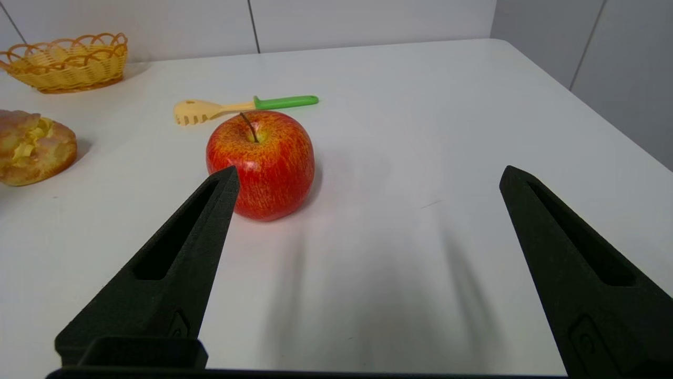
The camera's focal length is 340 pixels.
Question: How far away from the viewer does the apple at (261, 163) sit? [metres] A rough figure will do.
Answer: 0.21

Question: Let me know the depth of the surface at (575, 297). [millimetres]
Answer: 83

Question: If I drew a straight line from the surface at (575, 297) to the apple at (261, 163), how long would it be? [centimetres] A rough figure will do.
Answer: 17

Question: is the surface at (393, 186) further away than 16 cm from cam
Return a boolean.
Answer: true

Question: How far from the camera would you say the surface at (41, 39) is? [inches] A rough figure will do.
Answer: 23

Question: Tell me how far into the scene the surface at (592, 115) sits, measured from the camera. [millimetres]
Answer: 344

